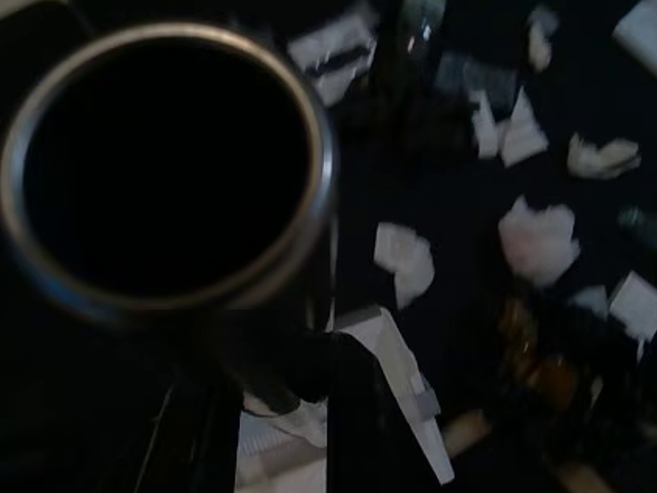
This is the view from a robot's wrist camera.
Input: How far into the scene is the surface at <541, 386>, counting from the camera?
1) 248.6 centimeters 2) 121.6 centimeters 3) 59.5 centimeters
Output: 3) 59.5 centimeters
Input: Distance from camera: which is greater, the surface at <534, 108> or the surface at <592, 403>?
1) the surface at <592, 403> 2) the surface at <534, 108>
Output: 2) the surface at <534, 108>
Input: What distance separates the surface at <469, 14> from the camera?
1) 22.8 centimeters 2) 42.5 centimeters 3) 12.3 centimeters 4) 79.2 centimeters
Output: 4) 79.2 centimeters
Input: Give me the range from the camera to the surface at <136, 8>.
1) 9.7 centimeters 2) 76.0 centimeters 3) 38.3 centimeters 4) 19.2 centimeters
Output: 2) 76.0 centimeters
Input: How far is the surface at <136, 8> located from the surface at <534, 108>?
1) 70.1 centimeters 2) 34.0 centimeters 3) 48.8 centimeters
Output: 3) 48.8 centimeters
